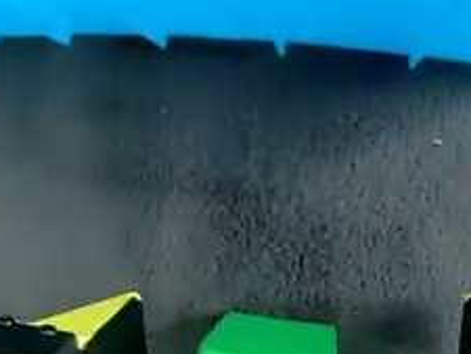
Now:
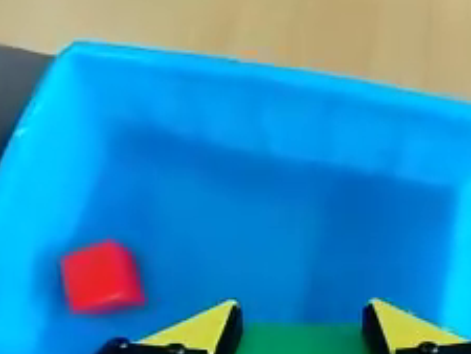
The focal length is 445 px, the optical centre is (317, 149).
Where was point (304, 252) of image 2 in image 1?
out of view
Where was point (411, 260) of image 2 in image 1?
out of view
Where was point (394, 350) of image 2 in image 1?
on the gripper
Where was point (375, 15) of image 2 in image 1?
out of view
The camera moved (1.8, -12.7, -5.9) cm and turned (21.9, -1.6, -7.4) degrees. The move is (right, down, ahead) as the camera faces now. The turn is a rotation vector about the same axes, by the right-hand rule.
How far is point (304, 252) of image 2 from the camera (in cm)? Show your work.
Same point in image 1: out of view, so can't triangulate
Depth ≈ 22.2 cm
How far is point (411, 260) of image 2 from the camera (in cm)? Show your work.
Same point in image 1: out of view, so can't triangulate
Depth ≈ 21.7 cm
